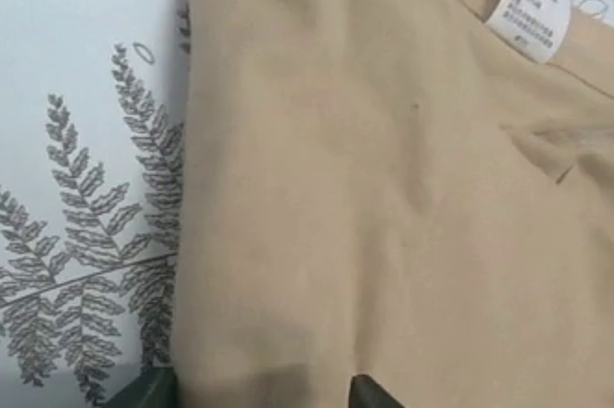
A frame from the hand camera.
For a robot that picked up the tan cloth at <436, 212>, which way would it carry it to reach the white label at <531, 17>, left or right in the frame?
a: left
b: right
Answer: b
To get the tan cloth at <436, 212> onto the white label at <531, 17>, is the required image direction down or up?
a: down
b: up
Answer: b
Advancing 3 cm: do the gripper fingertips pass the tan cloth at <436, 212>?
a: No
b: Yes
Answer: a
